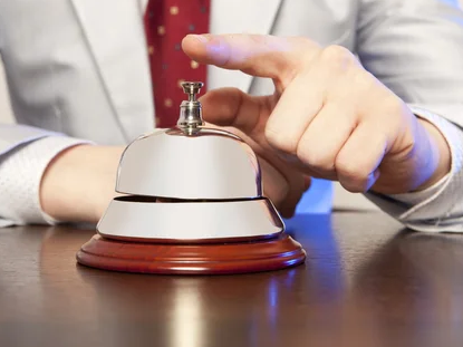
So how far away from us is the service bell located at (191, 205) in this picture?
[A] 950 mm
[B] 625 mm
B
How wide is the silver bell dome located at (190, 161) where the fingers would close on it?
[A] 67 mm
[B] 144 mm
A
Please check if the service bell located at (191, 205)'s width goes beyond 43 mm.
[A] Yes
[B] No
A
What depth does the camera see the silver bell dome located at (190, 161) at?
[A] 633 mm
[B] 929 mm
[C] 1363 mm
A
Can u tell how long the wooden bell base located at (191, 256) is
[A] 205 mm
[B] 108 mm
B
